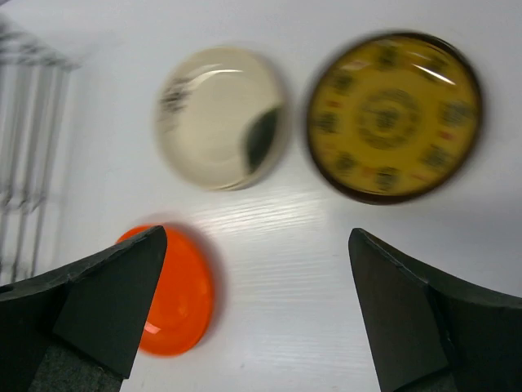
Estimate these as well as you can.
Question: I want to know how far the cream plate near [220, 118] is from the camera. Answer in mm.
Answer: 355 mm, roughly.

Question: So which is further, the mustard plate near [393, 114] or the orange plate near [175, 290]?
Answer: The orange plate.

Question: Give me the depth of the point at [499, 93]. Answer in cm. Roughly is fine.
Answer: Close to 26 cm.

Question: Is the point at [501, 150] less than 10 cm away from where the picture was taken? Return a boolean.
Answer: false

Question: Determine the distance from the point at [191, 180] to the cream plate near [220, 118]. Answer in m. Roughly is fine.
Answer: Roughly 0.08 m.

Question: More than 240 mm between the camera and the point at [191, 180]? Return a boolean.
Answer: true

